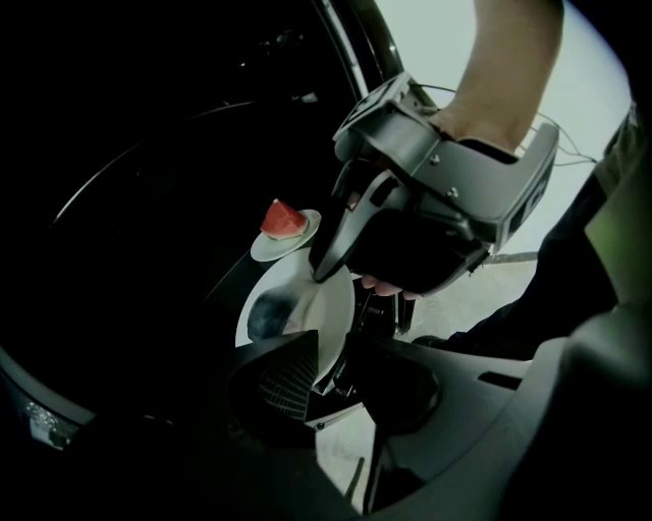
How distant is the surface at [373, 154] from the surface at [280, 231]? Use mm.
I'd say 188mm.
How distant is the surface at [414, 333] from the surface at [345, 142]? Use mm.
I'd say 802mm.
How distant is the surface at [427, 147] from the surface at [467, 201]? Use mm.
I'd say 44mm.
